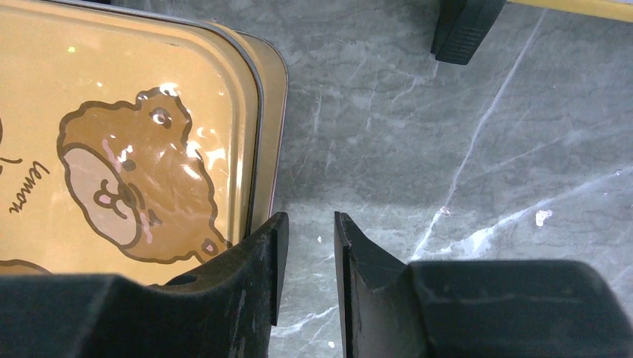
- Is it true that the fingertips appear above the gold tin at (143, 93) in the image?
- No.
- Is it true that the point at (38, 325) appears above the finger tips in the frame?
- No.
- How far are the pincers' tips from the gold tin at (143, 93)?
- About 0.084 meters.
